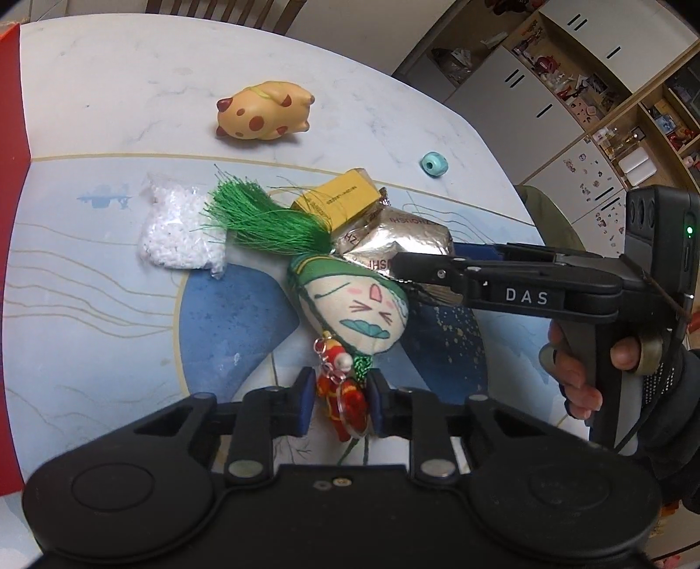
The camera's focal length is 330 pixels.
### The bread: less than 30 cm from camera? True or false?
The camera can't see the bread from here.

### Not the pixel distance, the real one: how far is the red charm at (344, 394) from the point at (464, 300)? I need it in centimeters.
About 7.4 cm, straight-line.

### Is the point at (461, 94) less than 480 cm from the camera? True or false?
true

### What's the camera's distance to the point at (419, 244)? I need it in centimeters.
Maybe 21.2 cm.

